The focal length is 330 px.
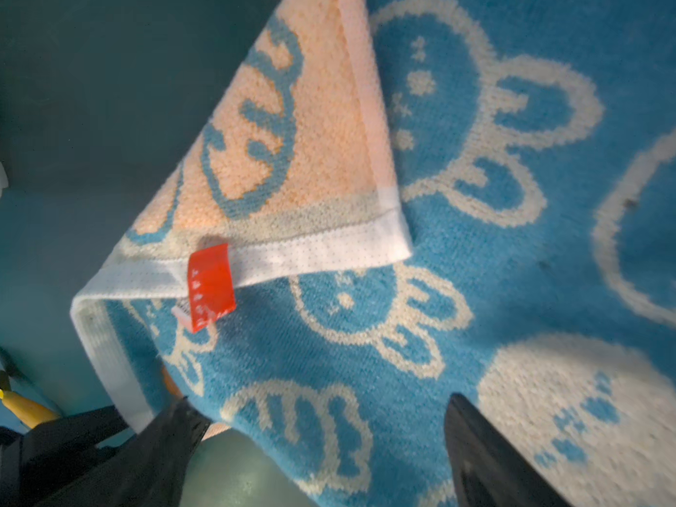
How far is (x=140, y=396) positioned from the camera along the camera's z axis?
16.4 cm

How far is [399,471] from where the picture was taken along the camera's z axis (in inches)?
5.03

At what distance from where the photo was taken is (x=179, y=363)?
0.143 m

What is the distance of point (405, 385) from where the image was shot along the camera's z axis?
12.4cm

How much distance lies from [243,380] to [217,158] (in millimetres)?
79

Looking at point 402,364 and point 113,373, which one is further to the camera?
point 113,373

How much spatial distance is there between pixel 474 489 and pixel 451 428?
1.3cm

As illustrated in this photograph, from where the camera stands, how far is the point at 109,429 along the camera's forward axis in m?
0.166

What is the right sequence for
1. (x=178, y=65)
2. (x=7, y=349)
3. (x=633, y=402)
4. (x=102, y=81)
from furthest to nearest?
(x=7, y=349) > (x=102, y=81) > (x=178, y=65) > (x=633, y=402)

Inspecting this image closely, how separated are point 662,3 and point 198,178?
123mm

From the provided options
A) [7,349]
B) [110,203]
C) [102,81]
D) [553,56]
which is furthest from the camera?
[7,349]

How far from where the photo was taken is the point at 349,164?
9.8 cm

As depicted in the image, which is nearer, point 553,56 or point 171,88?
point 553,56

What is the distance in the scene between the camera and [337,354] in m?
0.128

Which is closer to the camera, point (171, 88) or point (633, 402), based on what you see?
point (633, 402)

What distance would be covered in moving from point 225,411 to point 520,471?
100 mm

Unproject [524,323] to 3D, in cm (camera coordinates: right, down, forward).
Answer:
(5.3, 1.8, 10.1)

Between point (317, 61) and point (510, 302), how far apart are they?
0.279ft

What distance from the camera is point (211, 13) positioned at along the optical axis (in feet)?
0.347

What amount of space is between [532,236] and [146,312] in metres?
0.153

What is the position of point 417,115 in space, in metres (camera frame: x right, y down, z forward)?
(0.021, -0.036, 0.091)

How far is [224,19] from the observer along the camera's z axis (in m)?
0.105

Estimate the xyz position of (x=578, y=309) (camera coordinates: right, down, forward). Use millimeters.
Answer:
(63, 13, 94)
